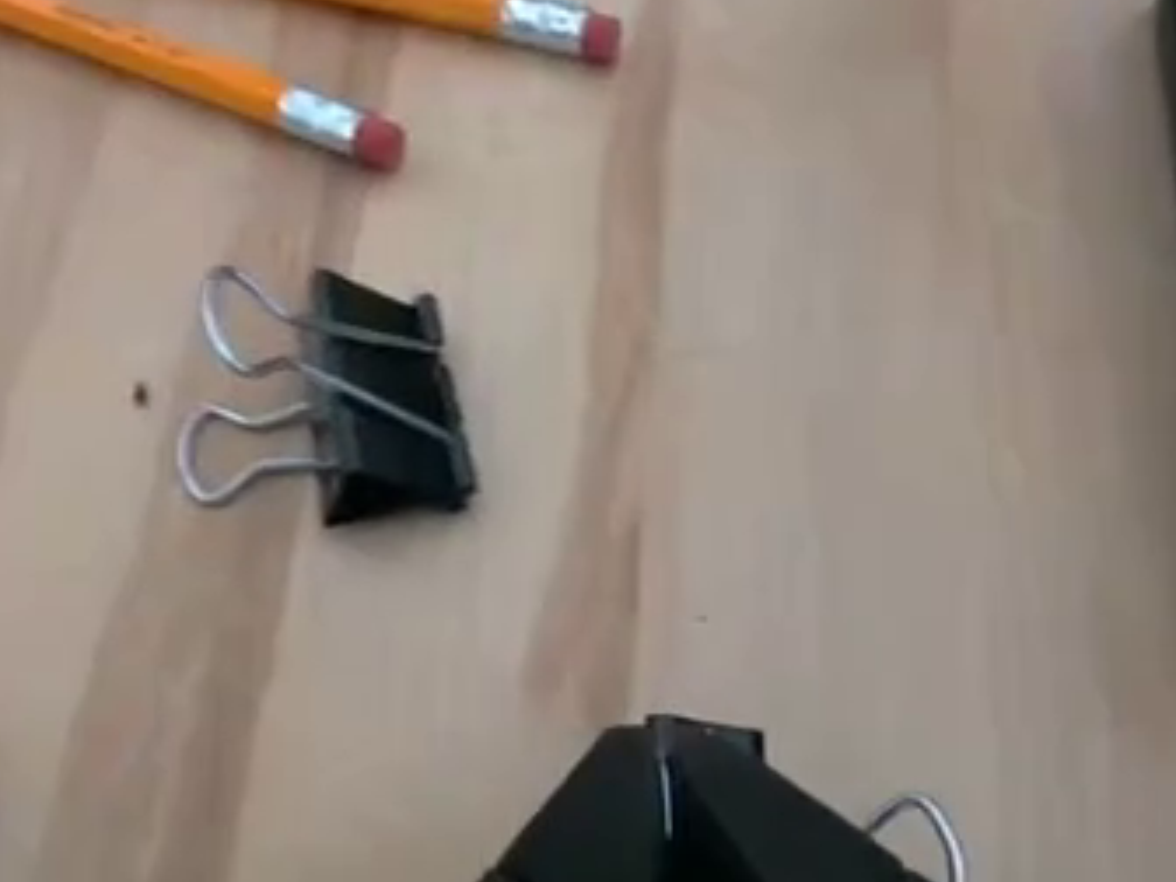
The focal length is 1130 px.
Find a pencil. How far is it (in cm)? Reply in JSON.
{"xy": [183, 68], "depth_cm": 18.7}
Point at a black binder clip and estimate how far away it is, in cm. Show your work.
Pixel: (379, 411)
Edges: (325, 519), (334, 274)
Size in pixels = √((334 - 325)² + (519 - 274)²) = 245 px
Physical size ≈ 3.5 cm
Distance = focal length · physical size / size in pixels = 1130 · 3.5 / 245 = 16.1 cm
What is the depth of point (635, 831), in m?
0.080
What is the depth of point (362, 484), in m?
0.152
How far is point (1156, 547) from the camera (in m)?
0.153
